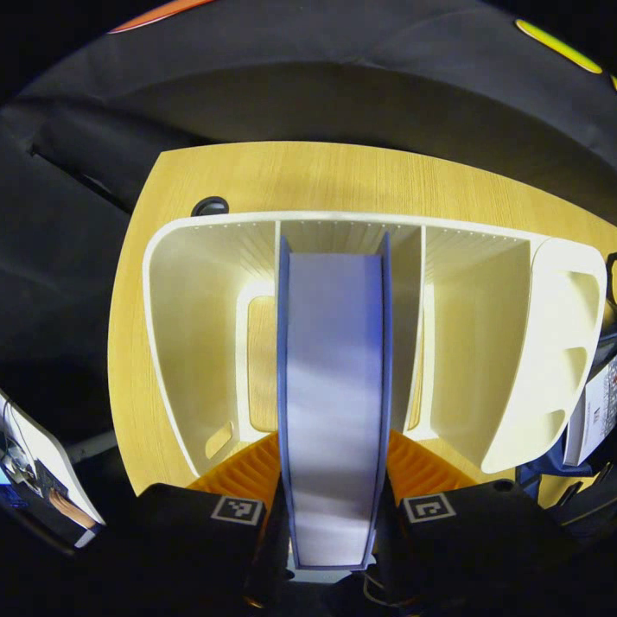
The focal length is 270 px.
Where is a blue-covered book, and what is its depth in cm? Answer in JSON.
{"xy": [334, 389], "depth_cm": 10.2}
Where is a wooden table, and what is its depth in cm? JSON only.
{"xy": [302, 173], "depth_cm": 34.5}
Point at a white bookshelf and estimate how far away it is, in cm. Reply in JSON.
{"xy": [199, 346], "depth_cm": 21.2}
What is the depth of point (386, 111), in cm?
25.2
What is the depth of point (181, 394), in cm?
17.2
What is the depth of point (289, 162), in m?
0.34
